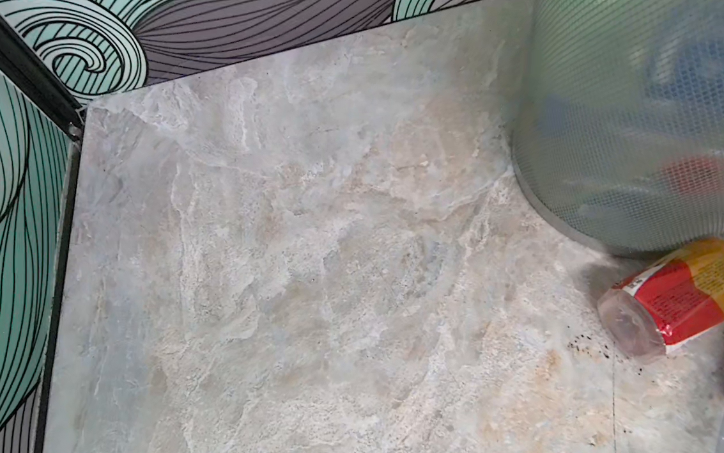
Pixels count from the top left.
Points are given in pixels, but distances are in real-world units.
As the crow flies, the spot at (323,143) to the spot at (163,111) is 21 cm.
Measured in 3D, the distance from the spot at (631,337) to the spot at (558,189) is 12 cm.
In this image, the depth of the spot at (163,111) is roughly 53 cm.
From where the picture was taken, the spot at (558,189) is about 35 cm away.
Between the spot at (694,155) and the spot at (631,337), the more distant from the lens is the spot at (631,337).
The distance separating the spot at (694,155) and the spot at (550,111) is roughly 10 cm.
